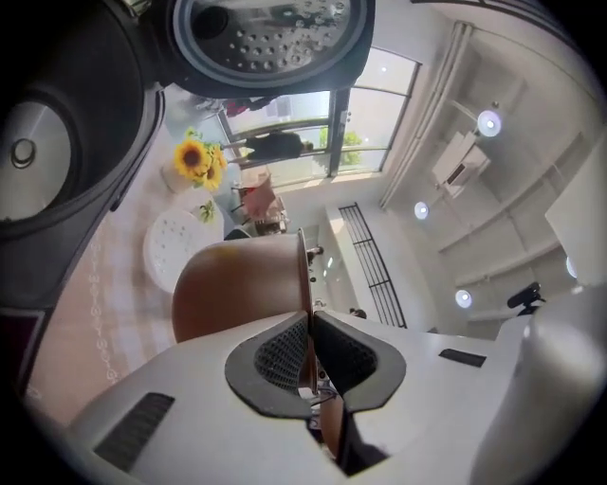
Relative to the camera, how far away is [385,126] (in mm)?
2963

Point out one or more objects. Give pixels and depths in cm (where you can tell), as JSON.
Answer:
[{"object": "white perforated steamer tray", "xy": [174, 249], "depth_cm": 30.0}, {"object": "copper-coloured pot", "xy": [237, 283]}]

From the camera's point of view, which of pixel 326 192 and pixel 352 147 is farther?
pixel 326 192

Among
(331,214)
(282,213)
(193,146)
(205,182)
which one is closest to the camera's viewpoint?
(193,146)

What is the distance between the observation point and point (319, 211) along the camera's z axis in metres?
5.42

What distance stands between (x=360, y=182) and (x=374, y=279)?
127.42 inches

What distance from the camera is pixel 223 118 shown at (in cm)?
206.0

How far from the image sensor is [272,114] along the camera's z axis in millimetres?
2318

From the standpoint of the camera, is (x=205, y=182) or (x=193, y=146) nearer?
(x=193, y=146)

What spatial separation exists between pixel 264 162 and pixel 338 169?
217.9cm

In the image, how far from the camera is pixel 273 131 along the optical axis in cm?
266.9

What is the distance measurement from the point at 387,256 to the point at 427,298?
2.16 metres

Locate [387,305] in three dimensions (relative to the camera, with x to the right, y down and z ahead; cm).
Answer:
(247.4, 201.5, 401.6)

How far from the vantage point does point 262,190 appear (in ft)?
7.70

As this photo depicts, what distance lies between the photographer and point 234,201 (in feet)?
8.62

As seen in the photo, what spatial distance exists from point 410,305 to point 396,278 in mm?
1026

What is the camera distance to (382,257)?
4.59m

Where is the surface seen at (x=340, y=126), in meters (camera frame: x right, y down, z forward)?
(0.753, -2.745, 2.831)
